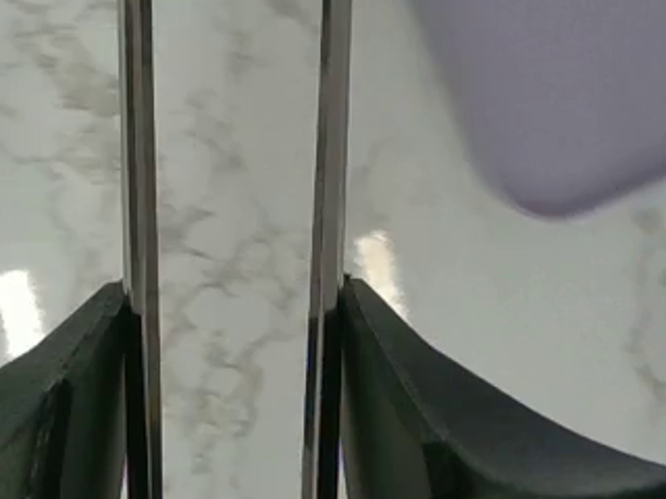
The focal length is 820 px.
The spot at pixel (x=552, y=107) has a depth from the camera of 40.2 cm.
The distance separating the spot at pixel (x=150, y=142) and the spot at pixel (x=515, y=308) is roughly 19.2 cm.
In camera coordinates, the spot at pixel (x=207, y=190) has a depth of 37.3 cm.
